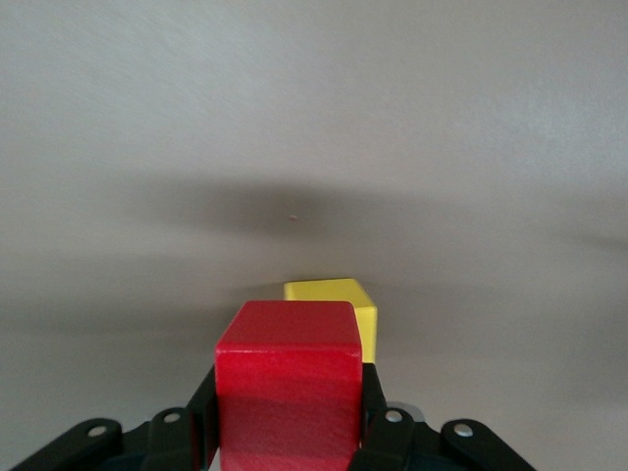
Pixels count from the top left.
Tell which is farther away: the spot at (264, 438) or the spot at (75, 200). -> the spot at (75, 200)
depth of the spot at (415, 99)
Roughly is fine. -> 10 inches
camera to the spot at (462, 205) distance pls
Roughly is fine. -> 11 inches
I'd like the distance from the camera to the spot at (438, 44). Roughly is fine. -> 9 inches
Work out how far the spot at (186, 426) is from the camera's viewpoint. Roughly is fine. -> 4 inches
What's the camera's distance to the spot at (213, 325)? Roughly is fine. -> 10 inches
